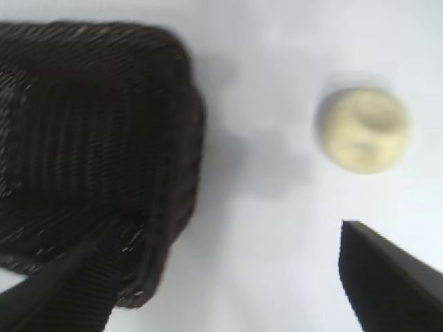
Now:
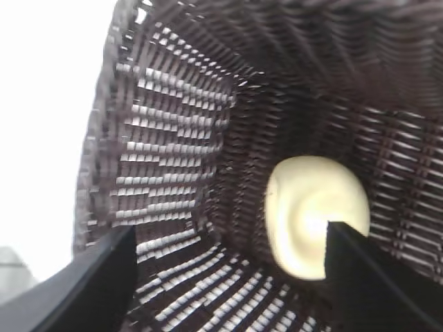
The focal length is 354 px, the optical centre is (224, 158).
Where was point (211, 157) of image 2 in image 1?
[11, 136]
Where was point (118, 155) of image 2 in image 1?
out of view
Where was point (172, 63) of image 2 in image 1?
out of view
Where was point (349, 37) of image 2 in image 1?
[31, 50]
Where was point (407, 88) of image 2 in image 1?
[81, 72]
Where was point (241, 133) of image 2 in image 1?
[28, 117]
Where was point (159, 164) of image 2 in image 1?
out of view
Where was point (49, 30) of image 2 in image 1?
out of view
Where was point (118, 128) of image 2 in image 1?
out of view
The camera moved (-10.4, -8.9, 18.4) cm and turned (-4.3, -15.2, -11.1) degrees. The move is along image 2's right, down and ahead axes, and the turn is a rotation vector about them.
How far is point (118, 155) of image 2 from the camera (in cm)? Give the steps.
In image 1: out of view, so can't triangulate
Depth by eye ~ 21.7 cm
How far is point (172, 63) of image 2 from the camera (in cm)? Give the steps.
In image 1: out of view, so can't triangulate
Depth by eye ~ 21.6 cm
